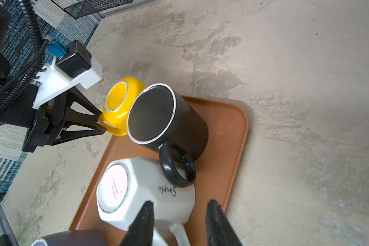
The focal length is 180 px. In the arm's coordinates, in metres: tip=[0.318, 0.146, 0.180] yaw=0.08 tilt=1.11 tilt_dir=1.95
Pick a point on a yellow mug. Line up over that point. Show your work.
Yellow mug: pixel (117, 103)
Spot straight below the gripper: (250, 222)
Error right in the image ≈ -0.140 m
Error up in the image ≈ 0.145 m
Image right, in the arm's axes = (cos(yaw), sin(yaw)) = (cos(0.08), sin(0.08)) = (0.997, 0.080)
Image up, in the arm's axes = (-sin(yaw), cos(yaw)) = (-0.080, 0.997)
Move = error right · image right + error up · image up = -0.140 · (0.997, 0.080) + 0.145 · (-0.080, 0.997) = (-0.151, 0.133) m
New position = tip + move = (0.318, 0.146) + (-0.151, 0.133) = (0.167, 0.279) m
Length of the move = √((-0.151)² + 0.133²) = 0.201 m
Already lined up (within 0.02 m)? 0.201 ≥ 0.02, so no
